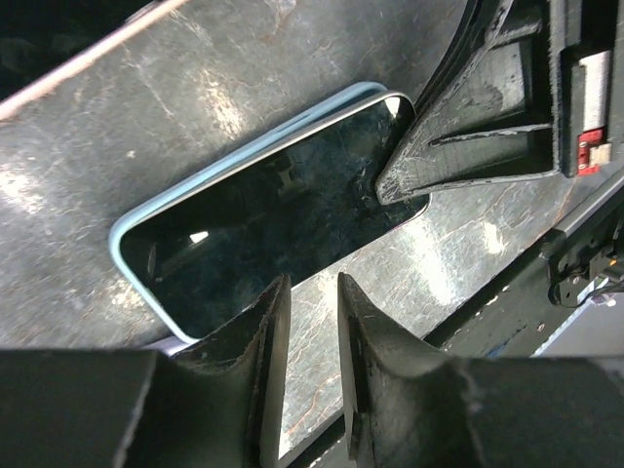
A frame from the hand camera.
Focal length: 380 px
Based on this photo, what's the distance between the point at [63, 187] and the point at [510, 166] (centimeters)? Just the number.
19.0
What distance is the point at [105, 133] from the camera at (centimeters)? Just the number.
14.9
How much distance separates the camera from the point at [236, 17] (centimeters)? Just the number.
15.8
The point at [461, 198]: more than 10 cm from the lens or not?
Yes.
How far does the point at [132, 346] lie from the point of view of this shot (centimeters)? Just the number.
18.4
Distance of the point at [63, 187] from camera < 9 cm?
No.
